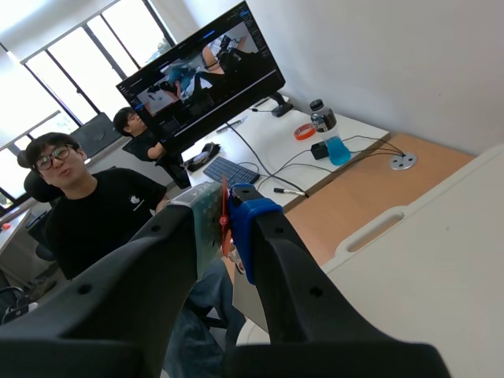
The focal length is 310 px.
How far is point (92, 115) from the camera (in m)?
3.157
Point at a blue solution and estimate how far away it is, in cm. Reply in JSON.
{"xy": [339, 151], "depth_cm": 99.2}
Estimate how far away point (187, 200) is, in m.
0.107
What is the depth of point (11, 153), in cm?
308.5
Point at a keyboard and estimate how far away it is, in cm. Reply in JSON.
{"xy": [221, 167], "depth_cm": 141.5}
